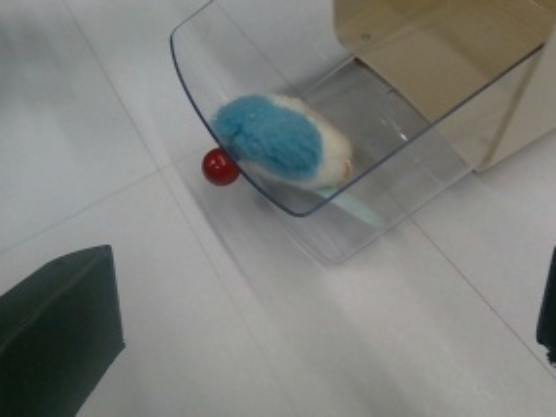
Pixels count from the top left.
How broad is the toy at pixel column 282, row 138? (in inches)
I'd estimate 1.5 in.
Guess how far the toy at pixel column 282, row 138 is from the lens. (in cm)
Roughly 17.0 cm from the viewpoint.
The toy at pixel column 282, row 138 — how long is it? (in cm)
6.2 cm end to end.
